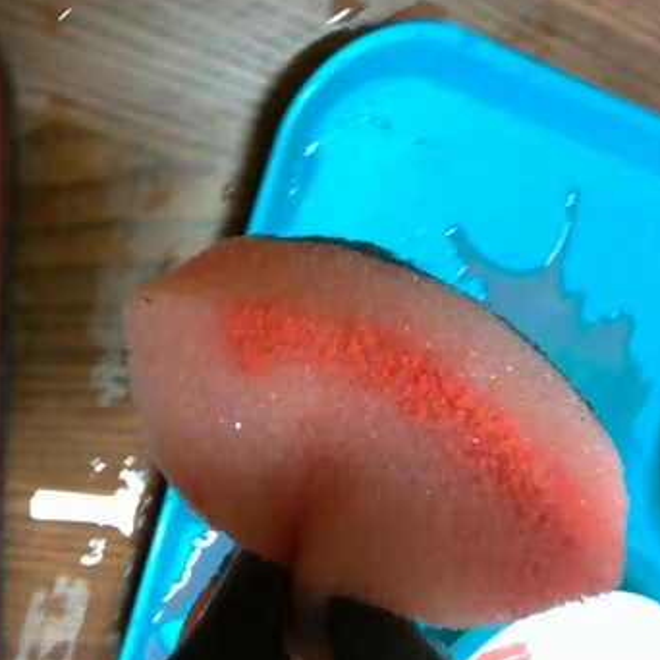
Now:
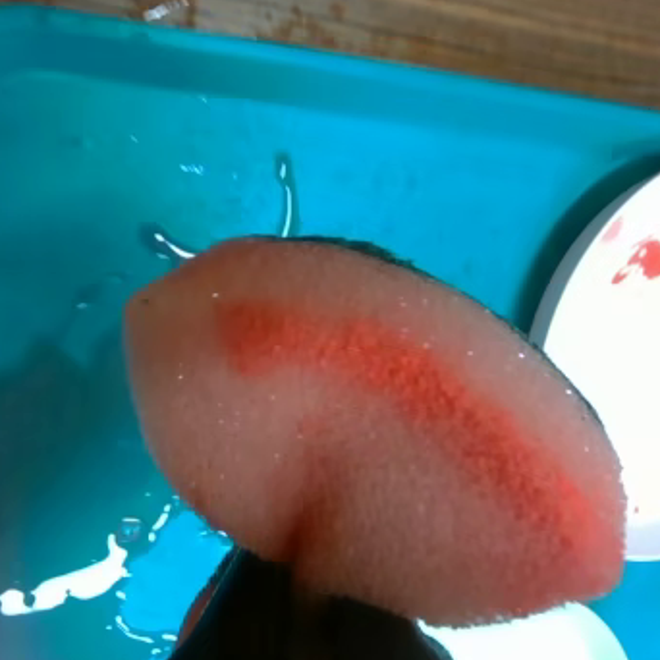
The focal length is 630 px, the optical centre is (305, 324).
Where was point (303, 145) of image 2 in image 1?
[593, 184]
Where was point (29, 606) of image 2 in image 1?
hidden
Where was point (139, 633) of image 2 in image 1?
hidden
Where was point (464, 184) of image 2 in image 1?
out of view
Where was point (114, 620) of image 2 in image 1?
hidden
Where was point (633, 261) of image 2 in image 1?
out of view
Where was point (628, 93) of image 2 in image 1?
out of view
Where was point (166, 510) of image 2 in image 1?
hidden
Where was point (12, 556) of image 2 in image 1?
hidden
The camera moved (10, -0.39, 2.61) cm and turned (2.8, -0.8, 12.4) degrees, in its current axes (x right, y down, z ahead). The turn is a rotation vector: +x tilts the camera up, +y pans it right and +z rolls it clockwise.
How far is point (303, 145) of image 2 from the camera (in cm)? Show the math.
In image 1: (593, 184)
Lens distortion: small
Without the rotation = (593, 184) rotated by (-2.8, 0.8, -12.4) degrees = (567, 156)
Shift in x = 567 - 303 = 264 px
Pixels from centre = 567 - 305 = 262 px
Depth = (focal length · move right - pixels from centre · move ahead) / shift = (630 · 10 - 262 · 2.61) / 264 = (6300 - 683.82) / 264 = 5616.18 / 264 = 21.3 cm
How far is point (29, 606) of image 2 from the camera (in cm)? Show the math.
In image 1: hidden, so can't triangulate
Estimated depth ≈ 21.8 cm
